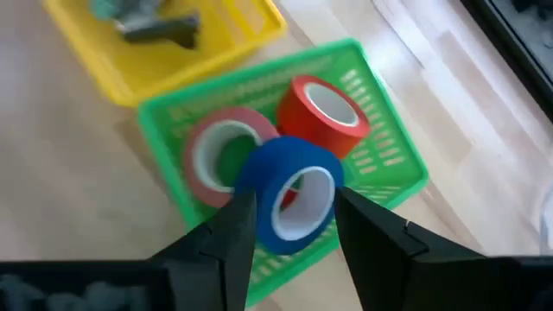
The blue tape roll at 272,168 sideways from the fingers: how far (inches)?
0.5 inches to the left.
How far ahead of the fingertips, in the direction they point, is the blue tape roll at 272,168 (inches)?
Approximately 0.9 inches.
